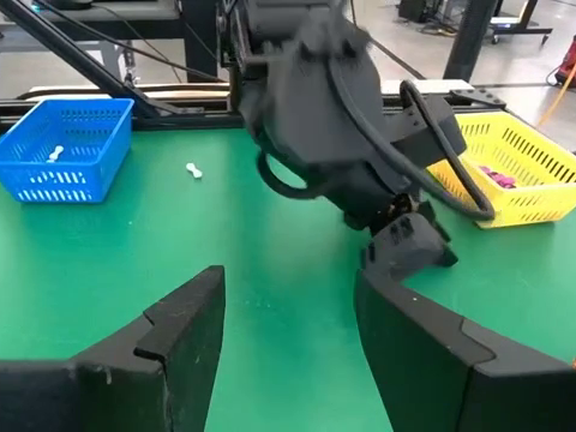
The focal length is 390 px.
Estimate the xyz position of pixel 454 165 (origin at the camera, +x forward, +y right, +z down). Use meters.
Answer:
(0.299, 0.122, -0.038)

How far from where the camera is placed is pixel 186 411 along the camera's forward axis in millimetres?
69

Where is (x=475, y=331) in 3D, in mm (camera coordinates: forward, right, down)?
(72, 33, 21)

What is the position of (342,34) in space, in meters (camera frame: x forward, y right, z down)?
(0.229, 0.031, -0.106)

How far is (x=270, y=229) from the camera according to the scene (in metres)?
0.377

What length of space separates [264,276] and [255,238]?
5.0 centimetres

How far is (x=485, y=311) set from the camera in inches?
12.46

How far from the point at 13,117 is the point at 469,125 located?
0.593 m

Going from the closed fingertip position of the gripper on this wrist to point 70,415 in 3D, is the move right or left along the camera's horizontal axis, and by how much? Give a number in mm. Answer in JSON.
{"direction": "left", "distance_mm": 21}

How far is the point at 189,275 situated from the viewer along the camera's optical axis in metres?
0.322

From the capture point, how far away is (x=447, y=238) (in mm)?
374

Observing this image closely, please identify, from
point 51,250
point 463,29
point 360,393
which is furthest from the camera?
point 463,29

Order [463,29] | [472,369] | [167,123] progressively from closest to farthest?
[472,369], [167,123], [463,29]

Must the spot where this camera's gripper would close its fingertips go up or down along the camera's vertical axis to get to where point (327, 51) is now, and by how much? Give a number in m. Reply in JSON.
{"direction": "up", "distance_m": 0.114}

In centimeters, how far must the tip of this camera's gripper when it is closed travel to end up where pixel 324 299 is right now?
21.1

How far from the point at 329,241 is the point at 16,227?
11.85 inches

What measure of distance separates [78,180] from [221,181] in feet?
0.487

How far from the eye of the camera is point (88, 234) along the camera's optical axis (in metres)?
0.351

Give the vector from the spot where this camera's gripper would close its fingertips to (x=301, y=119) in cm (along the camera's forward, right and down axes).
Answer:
(12.0, 0.6, -7.6)

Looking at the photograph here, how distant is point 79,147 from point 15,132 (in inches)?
3.42

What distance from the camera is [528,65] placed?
137.61 inches

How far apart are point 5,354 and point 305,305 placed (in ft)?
0.711

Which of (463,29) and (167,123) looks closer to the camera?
(167,123)

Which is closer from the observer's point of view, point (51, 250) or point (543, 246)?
point (51, 250)

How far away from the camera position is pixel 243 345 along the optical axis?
0.274 meters

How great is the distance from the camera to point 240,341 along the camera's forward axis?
27.5 centimetres

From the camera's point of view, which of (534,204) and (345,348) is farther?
(534,204)
